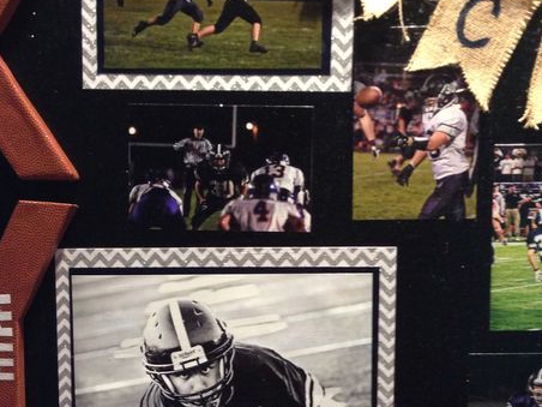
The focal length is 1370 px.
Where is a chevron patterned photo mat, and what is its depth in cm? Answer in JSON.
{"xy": [248, 264], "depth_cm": 116.4}
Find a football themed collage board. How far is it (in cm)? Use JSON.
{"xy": [264, 382], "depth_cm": 117.9}
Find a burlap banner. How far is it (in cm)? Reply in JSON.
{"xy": [481, 12], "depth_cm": 112.9}
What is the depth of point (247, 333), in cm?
117.3
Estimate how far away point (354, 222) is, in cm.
115.7
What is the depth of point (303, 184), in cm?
115.3
